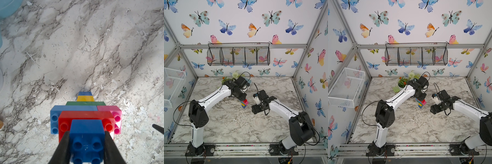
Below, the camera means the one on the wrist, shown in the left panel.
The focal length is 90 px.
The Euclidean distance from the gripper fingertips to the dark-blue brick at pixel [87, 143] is 25 mm.
